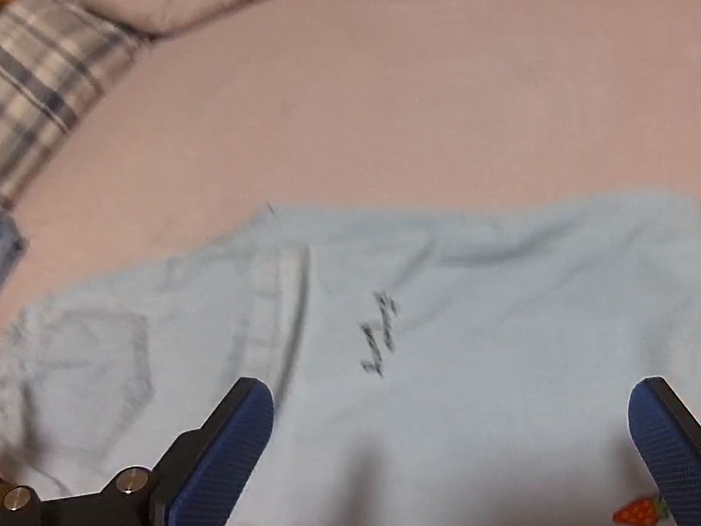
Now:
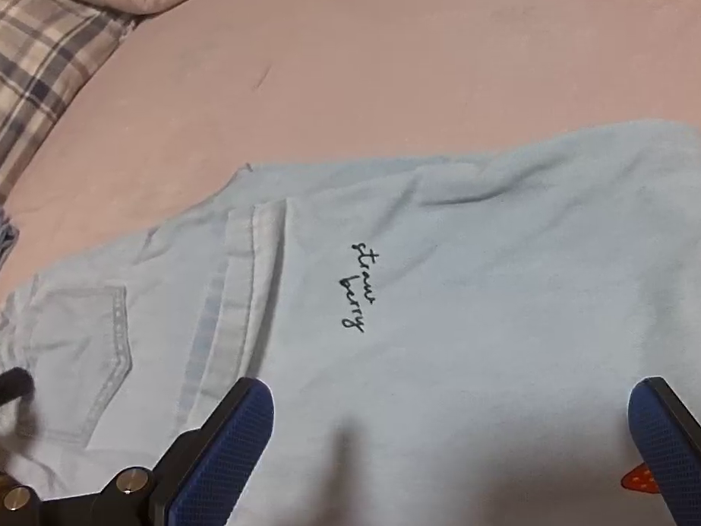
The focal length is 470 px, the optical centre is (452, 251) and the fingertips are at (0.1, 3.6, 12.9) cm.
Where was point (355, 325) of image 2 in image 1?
[375, 368]
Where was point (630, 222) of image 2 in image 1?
[630, 284]
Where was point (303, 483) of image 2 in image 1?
[325, 509]
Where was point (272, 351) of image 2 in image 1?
[296, 388]
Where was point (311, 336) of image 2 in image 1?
[333, 375]
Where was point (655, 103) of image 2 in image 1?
[660, 167]
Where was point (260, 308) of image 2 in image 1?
[285, 347]
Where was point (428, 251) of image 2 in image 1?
[445, 304]
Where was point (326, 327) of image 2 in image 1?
[347, 368]
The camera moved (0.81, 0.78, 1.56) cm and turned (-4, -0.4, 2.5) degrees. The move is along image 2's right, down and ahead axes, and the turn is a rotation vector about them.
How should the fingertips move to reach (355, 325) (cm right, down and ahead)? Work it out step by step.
Same point in image 1: (375, 368)
Lens distortion: small
Corrected for the turn = (375, 368) rotated by (4, 0.4, -2.5) degrees = (384, 337)
Parallax in x = 384 − 355 = 29 px
Pixels from centre = 384 − 452 = -68 px
Depth = (focal length × move right − pixels from centre × move ahead) / parallax = (470 × 0.81 − (-68) × 1.56) / 29 = (380.7 − (-106.08)) / 29 = 486.78 / 29 = 16.8 cm
Right of the camera = (x − centre x) × depth / focal length = (355 − 452) × 16.8 / 470 = -3.5 cm
Down from the camera = (y − centre y) × depth / focal length = (325 − 251) × 16.8 / 470 = 2.6 cm
Offset = (right, down, depth) − fingertips = (-3.5, 2.6, 16.8) − (0.1, 3.6, 12.9) = (-3.6, -1.0, 3.9) cm
Between the fingers? no
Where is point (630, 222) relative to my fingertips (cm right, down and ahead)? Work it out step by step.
Same point in image 1: (630, 284)
Lens distortion: too large to triangulate
Depth by eye ≈ 15.5 cm
Right of the camera ≈ 6.2 cm
Down from the camera ≈ -1.0 cm
Offset = (right, down, depth) − fingertips = (6.2, -1.0, 15.5) − (0.1, 3.6, 12.9) = (6.1, -4.6, 2.6) cm
Between the fingers? no
